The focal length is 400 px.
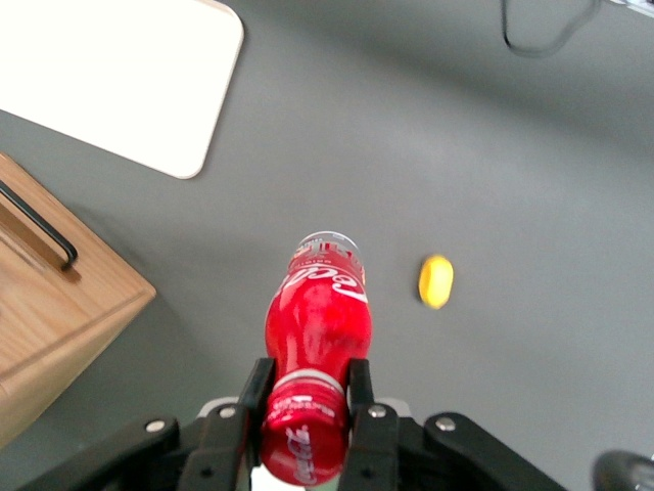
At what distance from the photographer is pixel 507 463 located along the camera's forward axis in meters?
0.09

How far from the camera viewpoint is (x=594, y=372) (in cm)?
71.2

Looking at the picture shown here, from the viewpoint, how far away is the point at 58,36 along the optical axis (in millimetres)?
599

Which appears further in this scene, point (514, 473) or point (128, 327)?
point (128, 327)

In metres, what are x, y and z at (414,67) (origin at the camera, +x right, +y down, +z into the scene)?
(0.128, -0.277, 0.608)

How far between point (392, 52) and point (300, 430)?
2.012 ft

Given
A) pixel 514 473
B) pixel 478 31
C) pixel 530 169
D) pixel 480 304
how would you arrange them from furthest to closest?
pixel 480 304, pixel 530 169, pixel 478 31, pixel 514 473

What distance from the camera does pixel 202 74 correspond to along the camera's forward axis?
0.61 meters

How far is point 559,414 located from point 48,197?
97.7 centimetres

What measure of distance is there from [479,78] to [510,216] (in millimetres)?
227

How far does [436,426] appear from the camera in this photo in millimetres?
101

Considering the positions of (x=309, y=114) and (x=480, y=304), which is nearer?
(x=309, y=114)

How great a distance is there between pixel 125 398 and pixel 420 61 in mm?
780

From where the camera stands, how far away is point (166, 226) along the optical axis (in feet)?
2.16

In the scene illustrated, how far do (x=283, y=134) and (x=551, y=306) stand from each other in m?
0.55

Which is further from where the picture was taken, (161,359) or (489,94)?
(161,359)

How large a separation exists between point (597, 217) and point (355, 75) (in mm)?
466

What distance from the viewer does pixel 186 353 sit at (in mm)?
705

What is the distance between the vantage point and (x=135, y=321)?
2.276 ft

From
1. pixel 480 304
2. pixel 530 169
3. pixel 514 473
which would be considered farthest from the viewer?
pixel 480 304

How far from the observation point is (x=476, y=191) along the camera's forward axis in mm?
647

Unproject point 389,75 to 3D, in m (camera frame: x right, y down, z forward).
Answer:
(0.090, -0.265, 0.611)

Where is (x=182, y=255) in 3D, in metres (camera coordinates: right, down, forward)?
(-0.255, 0.016, 0.669)
